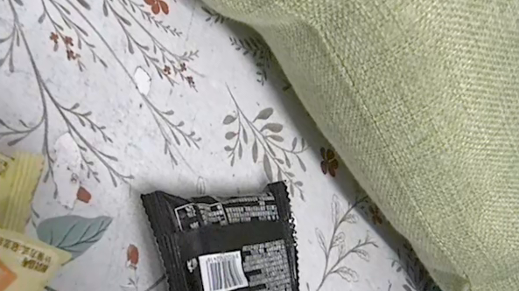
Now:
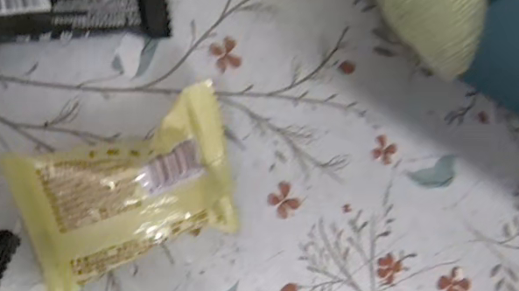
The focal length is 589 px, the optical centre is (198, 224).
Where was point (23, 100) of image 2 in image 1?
out of view
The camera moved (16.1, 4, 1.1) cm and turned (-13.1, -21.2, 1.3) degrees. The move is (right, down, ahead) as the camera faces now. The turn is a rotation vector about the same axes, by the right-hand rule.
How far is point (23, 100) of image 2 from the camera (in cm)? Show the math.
Same point in image 1: out of view, so can't triangulate
Depth by eye ~ 22.3 cm
